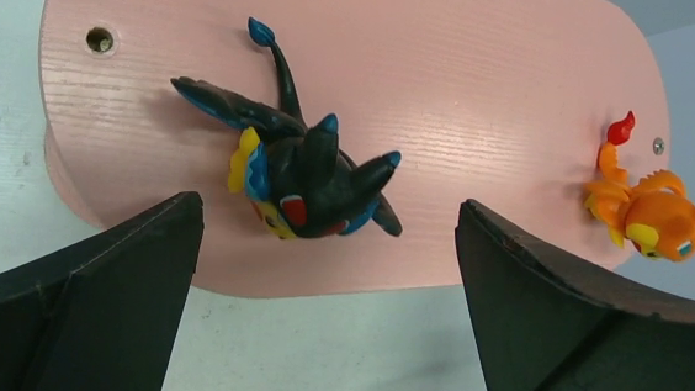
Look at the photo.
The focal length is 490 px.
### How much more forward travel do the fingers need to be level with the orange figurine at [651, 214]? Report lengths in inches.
Approximately 2.4 inches.

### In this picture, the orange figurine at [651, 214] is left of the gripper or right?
Right.

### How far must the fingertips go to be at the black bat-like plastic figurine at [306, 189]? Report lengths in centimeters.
Approximately 1.6 centimeters.

